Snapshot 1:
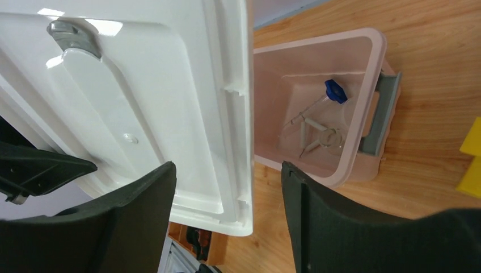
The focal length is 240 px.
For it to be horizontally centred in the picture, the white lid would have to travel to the right.
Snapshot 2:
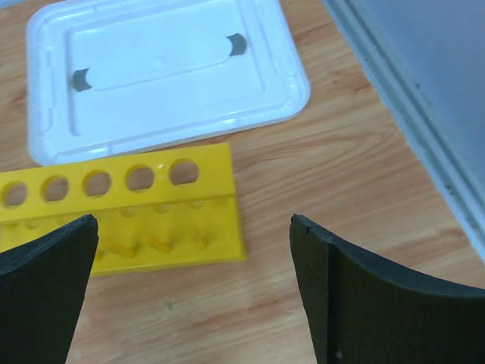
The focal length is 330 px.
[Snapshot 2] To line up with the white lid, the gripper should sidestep left.
